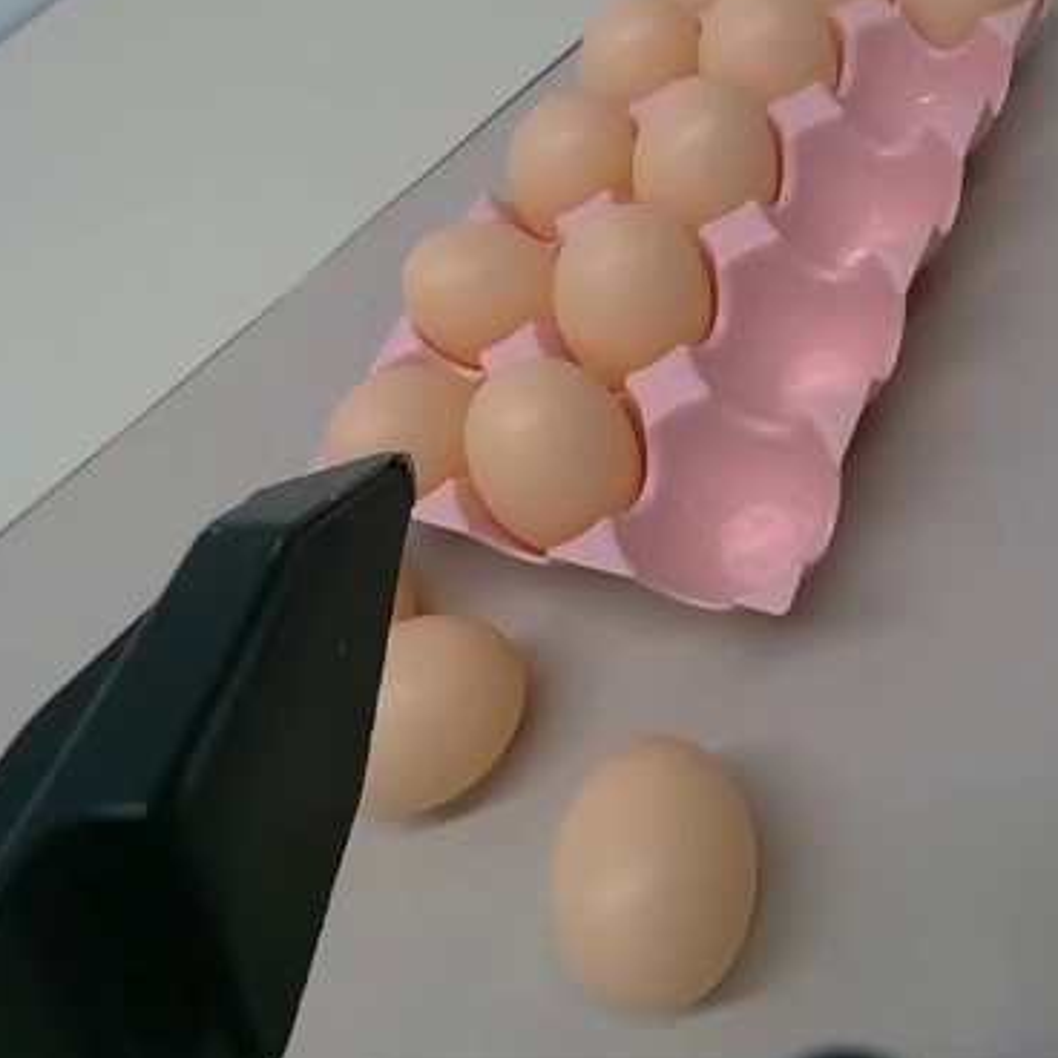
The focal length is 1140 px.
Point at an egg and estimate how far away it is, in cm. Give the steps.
Position in the image: (654, 884)
Endpoints: (654, 737), (654, 1010)
Apparent size = 1010 - 737 = 273 px
Actual size: about 4.6 cm
Distance = focal length * actual size / apparent size = 1140 * 4.6 / 273 = 19.2 cm
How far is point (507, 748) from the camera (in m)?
0.247
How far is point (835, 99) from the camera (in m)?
0.286
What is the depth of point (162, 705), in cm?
6.2
